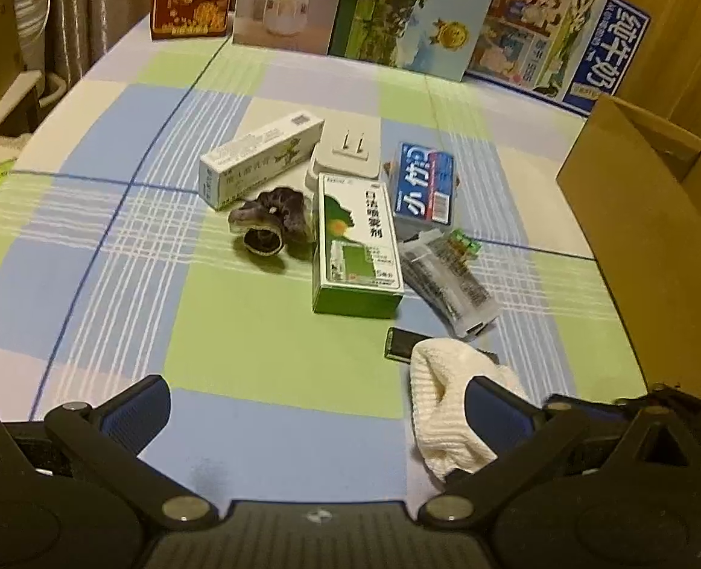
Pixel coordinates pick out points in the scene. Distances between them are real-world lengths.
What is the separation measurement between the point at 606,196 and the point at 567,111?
340 millimetres

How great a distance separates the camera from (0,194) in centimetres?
29.4

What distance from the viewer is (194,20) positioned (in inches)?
19.63

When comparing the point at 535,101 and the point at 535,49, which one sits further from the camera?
the point at 535,101

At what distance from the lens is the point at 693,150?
1.440ft

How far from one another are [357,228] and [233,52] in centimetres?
36.1

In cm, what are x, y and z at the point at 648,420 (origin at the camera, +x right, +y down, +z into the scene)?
(6.5, 3.0, 7.9)

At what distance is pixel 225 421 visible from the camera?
236 millimetres

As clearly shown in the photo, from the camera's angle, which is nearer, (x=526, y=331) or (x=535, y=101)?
(x=526, y=331)

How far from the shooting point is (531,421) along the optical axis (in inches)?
3.83

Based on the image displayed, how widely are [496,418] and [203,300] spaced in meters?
0.219

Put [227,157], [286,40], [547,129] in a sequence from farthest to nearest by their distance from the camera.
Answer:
[547,129]
[286,40]
[227,157]

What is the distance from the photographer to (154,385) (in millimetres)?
119

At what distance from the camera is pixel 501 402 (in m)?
0.114

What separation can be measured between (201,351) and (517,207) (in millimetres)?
335

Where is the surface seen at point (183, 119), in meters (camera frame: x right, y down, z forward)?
(-0.164, -0.164, 0.404)

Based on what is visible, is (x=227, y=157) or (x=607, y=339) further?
(x=607, y=339)

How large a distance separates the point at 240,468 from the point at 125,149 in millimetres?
297

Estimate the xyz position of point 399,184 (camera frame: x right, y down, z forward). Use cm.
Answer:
(4.0, -8.0, 35.6)

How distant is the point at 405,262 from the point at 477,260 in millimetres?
79

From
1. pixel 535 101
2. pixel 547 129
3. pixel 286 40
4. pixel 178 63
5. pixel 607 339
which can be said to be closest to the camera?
pixel 607 339

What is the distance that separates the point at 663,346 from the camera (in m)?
0.311

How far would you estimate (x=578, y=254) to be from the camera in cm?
41.4
